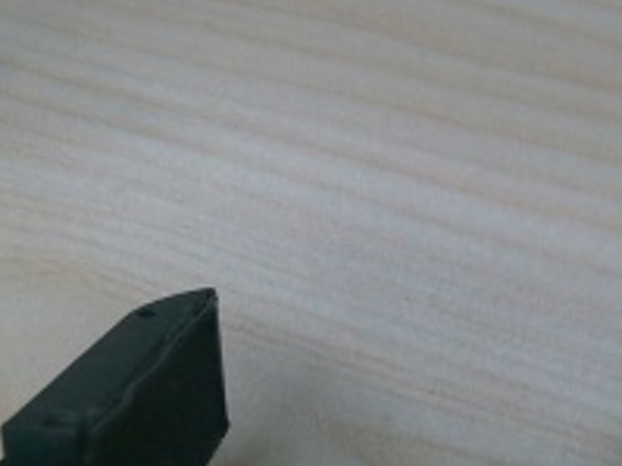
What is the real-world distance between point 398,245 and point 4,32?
105mm

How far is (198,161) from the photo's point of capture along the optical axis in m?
0.140

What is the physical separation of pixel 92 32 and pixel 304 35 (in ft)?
0.156

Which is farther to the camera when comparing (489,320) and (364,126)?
(364,126)

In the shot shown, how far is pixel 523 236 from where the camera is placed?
4.74 inches

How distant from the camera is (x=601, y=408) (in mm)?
102

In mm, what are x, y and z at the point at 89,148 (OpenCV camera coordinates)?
(-43, -16, 145)

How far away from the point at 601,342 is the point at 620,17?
0.081 meters

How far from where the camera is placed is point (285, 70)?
0.150m

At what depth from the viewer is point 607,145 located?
0.422 ft

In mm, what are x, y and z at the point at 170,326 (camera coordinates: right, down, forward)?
(-15, 11, 79)

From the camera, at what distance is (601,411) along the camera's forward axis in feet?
0.333

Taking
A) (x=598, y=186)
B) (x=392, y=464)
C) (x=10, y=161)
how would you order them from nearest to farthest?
1. (x=392, y=464)
2. (x=598, y=186)
3. (x=10, y=161)

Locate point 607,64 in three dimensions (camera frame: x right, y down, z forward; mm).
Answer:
(64, -37, 140)

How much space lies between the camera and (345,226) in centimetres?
12.7

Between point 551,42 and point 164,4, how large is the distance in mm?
88

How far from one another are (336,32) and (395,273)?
6.3cm

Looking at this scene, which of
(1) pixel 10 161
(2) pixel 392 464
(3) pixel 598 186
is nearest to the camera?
(2) pixel 392 464

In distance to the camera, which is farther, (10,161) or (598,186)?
(10,161)

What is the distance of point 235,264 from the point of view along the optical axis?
126 millimetres

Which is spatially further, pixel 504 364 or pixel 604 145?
pixel 604 145

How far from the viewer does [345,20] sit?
0.156 metres
